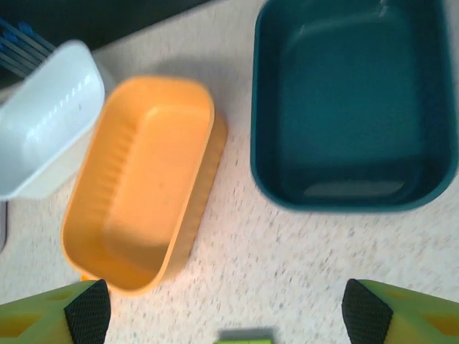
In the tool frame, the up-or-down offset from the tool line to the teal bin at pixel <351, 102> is 0.3 in up.
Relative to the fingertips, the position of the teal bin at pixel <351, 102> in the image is higher.
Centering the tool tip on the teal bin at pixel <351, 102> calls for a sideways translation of 5.4 in right.
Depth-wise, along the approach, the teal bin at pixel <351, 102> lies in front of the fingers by 10.2 in.
